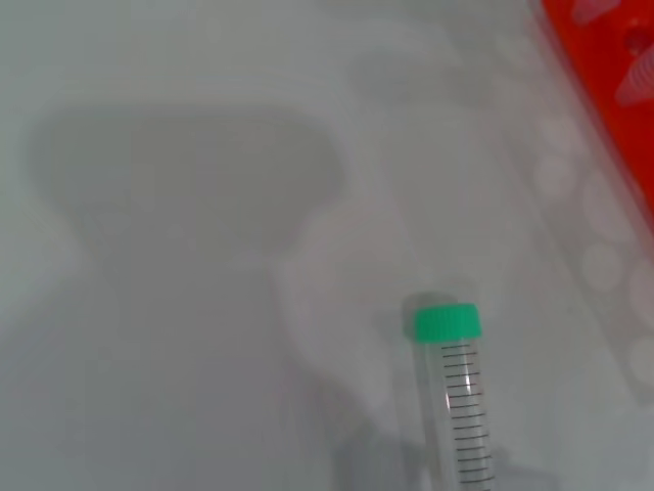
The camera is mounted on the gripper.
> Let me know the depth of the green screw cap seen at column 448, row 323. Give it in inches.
7.9
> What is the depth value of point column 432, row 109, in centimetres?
23.8
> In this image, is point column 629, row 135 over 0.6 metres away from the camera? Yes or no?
no
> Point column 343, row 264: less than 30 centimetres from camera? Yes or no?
yes
